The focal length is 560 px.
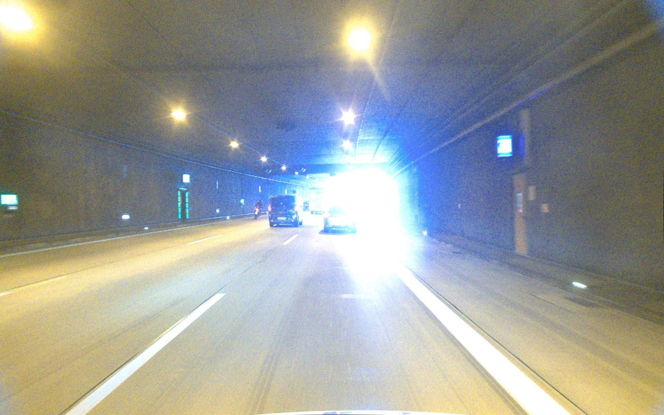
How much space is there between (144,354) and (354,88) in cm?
1385

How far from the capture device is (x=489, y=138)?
19.0 m

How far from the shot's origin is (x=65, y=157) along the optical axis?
73.8 ft

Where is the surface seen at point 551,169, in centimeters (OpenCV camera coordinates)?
(523, -82, 1368)

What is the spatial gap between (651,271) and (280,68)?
32.3ft

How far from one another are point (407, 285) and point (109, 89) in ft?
39.1

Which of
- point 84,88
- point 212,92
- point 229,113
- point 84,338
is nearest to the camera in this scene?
point 84,338

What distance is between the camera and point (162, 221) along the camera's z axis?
34006mm

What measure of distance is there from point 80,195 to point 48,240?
323cm

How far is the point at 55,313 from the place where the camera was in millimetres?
7864

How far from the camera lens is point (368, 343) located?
6.33 m

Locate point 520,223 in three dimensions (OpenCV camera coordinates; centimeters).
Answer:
(529, 54, 1615)

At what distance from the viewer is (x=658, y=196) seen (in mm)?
9192

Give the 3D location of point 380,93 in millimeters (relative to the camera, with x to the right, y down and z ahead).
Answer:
(1489, -3662, 19328)

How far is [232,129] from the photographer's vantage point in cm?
2744

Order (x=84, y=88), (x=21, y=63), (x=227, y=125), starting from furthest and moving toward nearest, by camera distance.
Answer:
(x=227, y=125) > (x=84, y=88) > (x=21, y=63)

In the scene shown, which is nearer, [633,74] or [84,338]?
[84,338]

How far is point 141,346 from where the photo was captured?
19.6 ft

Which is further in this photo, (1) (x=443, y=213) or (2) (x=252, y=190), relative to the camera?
(2) (x=252, y=190)

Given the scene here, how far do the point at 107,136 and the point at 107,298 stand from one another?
18653 mm

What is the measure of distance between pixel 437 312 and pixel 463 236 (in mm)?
15885

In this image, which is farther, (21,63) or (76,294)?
(21,63)

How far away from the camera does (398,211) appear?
183 ft
